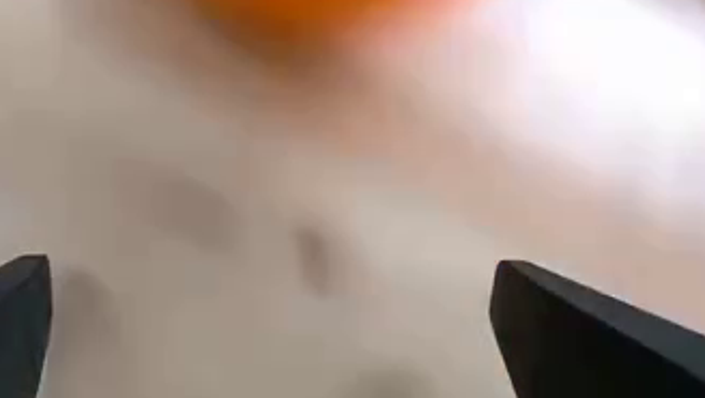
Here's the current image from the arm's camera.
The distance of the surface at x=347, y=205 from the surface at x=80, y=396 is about 5.6cm.
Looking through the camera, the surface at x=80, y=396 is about 10.6cm away.
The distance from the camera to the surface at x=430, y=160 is 13.6cm.
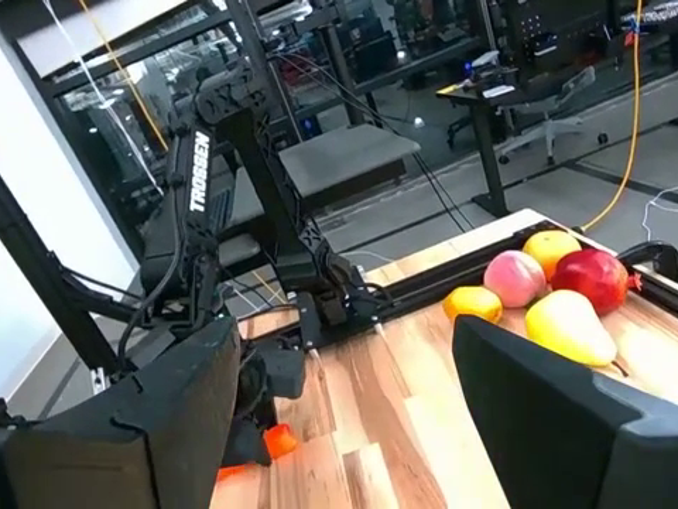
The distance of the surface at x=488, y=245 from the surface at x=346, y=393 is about 36.5cm.
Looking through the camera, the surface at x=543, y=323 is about 52.0cm away.
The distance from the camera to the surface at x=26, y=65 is 318.8cm.
